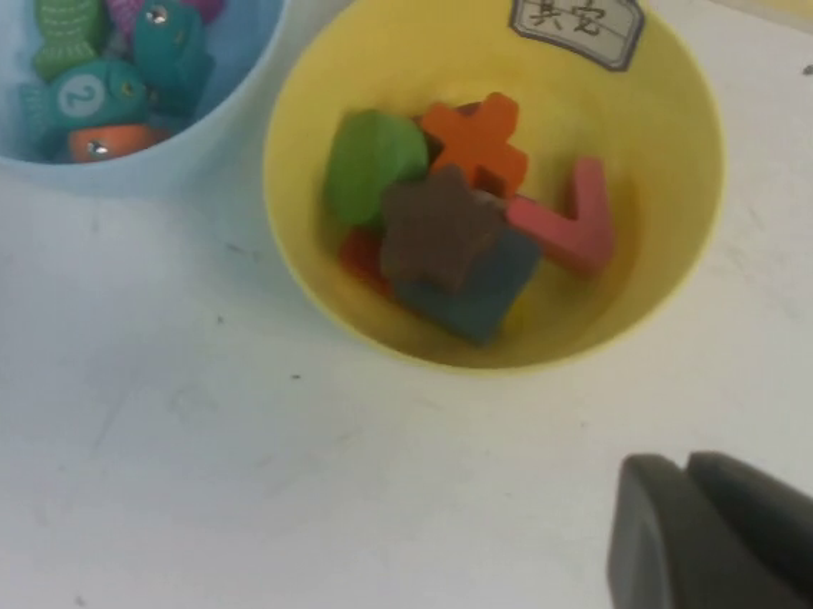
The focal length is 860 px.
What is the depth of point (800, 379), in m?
0.25
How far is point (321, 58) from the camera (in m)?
0.25
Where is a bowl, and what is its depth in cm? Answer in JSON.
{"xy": [397, 59], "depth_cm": 26.7}
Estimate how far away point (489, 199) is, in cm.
25.6
